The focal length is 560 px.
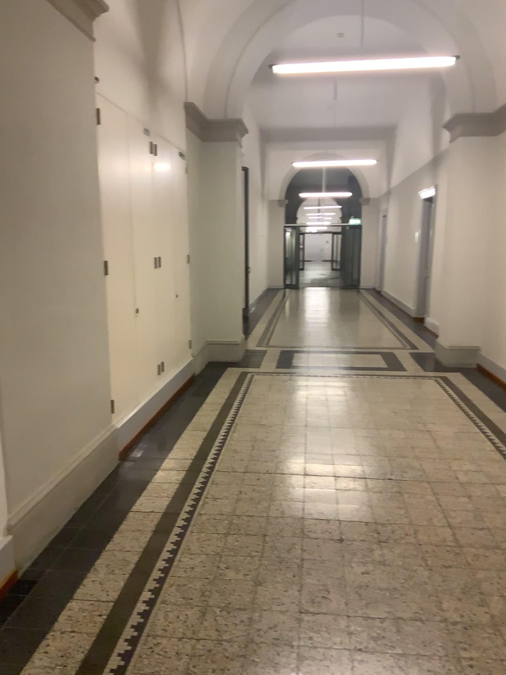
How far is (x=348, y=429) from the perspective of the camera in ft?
15.0

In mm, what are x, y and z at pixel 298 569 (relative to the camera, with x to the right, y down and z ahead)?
(218, 1135, 2646)

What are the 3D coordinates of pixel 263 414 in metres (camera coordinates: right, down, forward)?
(0.10, 0.75, 4.98)

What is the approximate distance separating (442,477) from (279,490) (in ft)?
3.60

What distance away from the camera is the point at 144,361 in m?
4.69

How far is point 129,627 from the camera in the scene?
89.1 inches

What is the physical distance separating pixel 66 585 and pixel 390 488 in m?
1.99

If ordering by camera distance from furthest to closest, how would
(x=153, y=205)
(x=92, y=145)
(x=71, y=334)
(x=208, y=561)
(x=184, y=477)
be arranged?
(x=153, y=205)
(x=184, y=477)
(x=92, y=145)
(x=71, y=334)
(x=208, y=561)

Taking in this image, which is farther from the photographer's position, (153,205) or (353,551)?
(153,205)

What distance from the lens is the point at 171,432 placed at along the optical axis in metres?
4.53

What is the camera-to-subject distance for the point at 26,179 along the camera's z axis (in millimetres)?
2631

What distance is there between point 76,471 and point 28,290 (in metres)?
1.15

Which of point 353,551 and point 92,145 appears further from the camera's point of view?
point 92,145

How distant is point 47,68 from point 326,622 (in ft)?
9.50

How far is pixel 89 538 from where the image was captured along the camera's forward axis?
291 cm

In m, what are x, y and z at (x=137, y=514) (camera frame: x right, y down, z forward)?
(-0.65, 1.05, 3.18)

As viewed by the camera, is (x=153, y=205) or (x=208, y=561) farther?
(x=153, y=205)

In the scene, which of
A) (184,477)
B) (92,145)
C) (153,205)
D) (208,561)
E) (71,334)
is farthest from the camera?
(153,205)

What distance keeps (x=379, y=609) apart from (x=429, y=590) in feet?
0.92

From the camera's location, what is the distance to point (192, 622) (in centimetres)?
229

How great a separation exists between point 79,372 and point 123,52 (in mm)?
2382

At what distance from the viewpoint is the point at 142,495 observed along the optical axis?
341 cm

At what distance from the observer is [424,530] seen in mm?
3008
